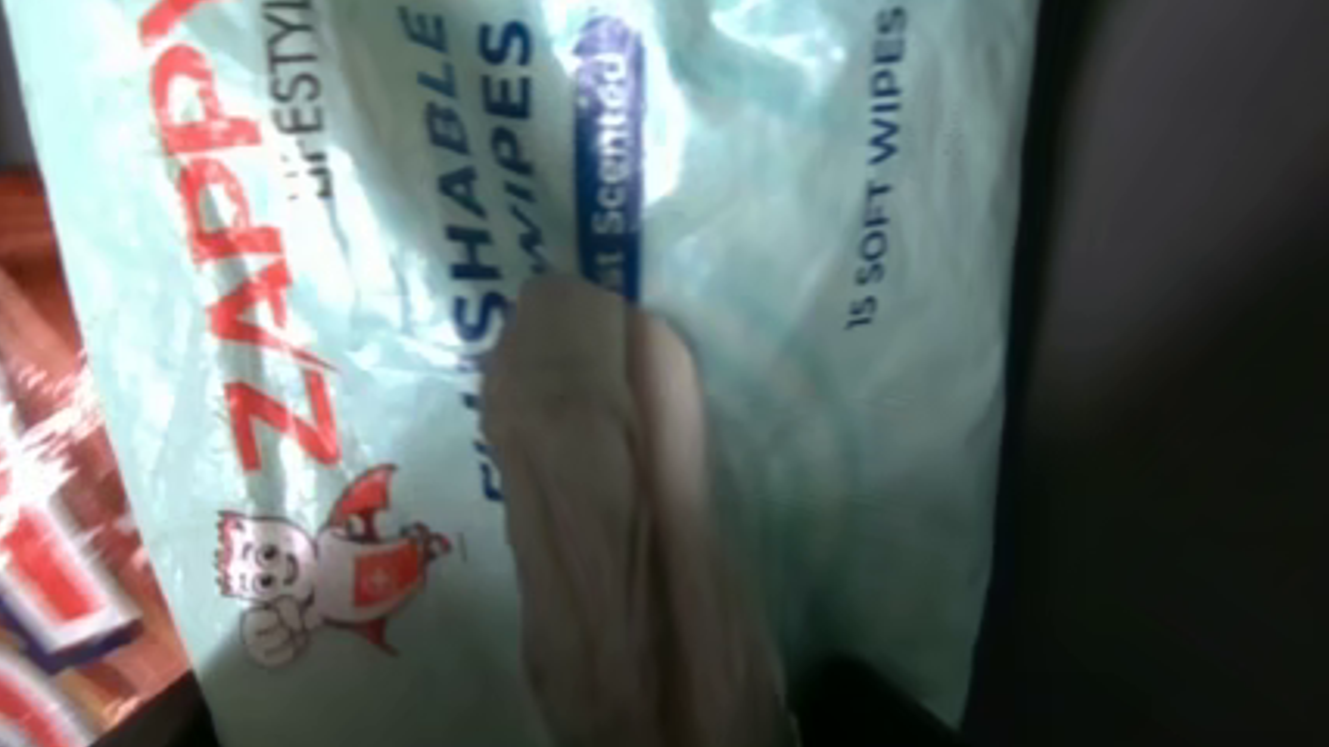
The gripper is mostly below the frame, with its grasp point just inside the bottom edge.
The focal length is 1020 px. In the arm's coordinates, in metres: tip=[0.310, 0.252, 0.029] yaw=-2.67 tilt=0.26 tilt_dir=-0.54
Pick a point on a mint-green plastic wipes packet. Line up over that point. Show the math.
Mint-green plastic wipes packet: at (459, 45)
Spot straight below the gripper: (513, 717)
Gap right in the picture ~ -0.002 m
Gap up in the picture ~ 0.060 m
Picture right, in the arm's axes = (cos(yaw), sin(yaw)) = (cos(-2.67), sin(-2.67)) = (-0.891, -0.454)
Picture up, in the arm's axes = (-sin(yaw), cos(yaw)) = (0.454, -0.891)
Move = gap right * picture right + gap up * picture up = -0.002 * (-0.891, -0.454) + 0.060 * (0.454, -0.891) = (0.029, -0.053) m
Goal = tip + move = (0.310, 0.252) + (0.029, -0.053) = (0.339, 0.199) m
Length of the move = sqrt(0.029**2 + (-0.053)**2) = 0.060 m
Lined up to begin with (within 0.02 m)? 0.060 >= 0.02, so no
